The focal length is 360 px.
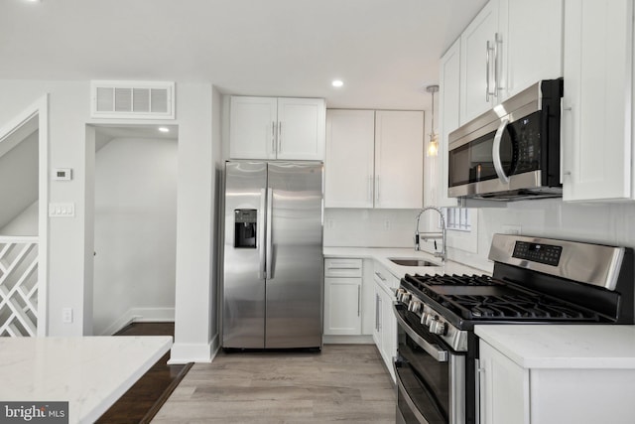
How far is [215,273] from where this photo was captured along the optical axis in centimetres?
346

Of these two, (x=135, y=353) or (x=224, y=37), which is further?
(x=224, y=37)

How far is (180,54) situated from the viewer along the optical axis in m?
2.66

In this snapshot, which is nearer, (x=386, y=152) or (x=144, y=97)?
(x=144, y=97)

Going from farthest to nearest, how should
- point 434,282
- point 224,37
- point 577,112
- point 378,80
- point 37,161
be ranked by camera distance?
point 37,161 > point 378,80 > point 224,37 > point 434,282 > point 577,112

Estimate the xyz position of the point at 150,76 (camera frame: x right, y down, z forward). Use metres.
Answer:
(-1.44, -1.16, 3.12)

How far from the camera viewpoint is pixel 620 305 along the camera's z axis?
130 cm

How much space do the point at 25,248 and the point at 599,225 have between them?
13.3 ft

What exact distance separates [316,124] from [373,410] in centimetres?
254

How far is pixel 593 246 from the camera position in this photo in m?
1.42

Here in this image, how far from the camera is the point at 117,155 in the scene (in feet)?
14.3

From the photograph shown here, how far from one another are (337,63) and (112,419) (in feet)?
9.68

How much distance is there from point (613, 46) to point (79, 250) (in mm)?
3759

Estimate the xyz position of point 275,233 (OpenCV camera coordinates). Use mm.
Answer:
(-390, 202, 3352)

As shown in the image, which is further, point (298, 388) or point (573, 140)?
point (298, 388)

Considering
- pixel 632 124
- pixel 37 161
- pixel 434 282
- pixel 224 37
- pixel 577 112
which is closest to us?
pixel 632 124

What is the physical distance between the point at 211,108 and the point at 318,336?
2303mm

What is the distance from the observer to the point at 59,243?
10.5 feet

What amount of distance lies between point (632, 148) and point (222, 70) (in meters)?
2.74

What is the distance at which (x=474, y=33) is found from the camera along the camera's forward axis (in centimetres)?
204

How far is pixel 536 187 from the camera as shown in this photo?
52.5 inches

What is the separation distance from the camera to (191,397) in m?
2.61

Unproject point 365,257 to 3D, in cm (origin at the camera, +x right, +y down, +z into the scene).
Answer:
(48, 45, 359)
